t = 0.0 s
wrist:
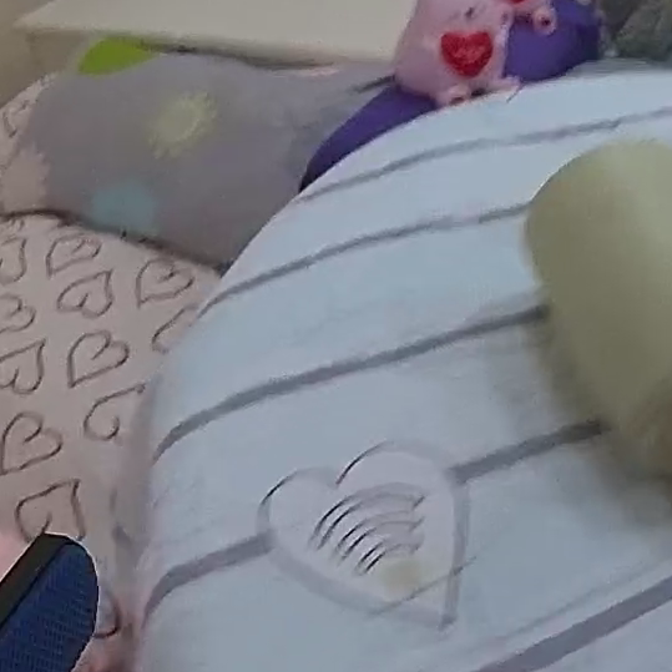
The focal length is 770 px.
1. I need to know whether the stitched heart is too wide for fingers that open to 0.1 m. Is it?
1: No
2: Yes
1: No
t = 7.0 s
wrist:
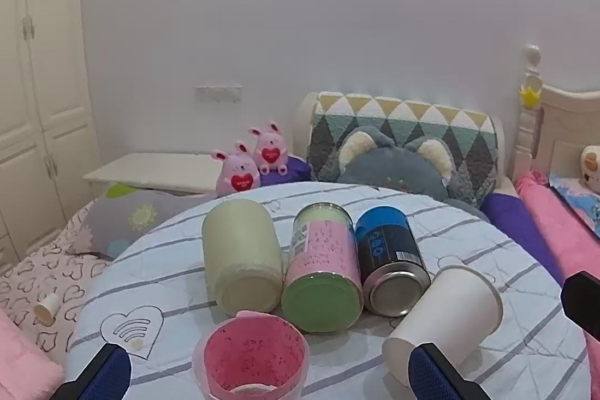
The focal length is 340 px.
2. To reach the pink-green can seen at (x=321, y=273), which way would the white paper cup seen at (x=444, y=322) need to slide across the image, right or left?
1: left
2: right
1: left
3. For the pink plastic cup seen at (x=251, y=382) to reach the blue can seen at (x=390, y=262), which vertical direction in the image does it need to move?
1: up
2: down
1: up
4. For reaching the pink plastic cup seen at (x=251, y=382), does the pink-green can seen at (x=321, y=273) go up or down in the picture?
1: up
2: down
2: down
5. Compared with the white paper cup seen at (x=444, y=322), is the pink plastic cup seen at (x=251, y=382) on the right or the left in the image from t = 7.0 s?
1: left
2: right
1: left
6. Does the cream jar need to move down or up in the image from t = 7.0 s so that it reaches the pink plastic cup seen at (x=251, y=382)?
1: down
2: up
1: down
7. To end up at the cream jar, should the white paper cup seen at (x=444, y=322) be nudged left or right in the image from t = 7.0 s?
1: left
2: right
1: left
